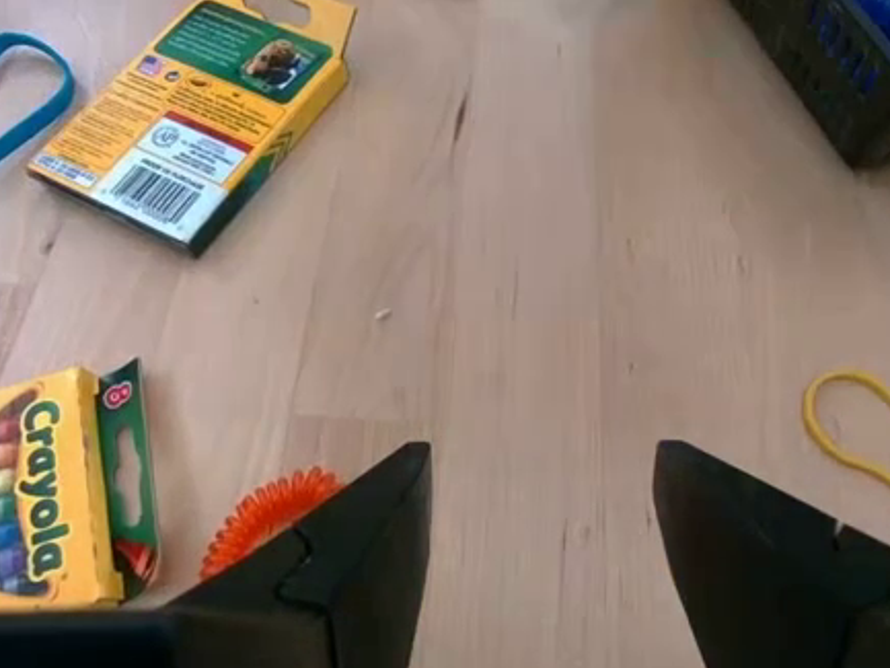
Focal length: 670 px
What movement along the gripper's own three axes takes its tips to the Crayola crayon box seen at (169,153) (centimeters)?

Left: 12.3 cm / up: 4.1 cm / forward: 14.7 cm.

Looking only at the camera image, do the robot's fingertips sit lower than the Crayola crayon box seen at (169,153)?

Yes.

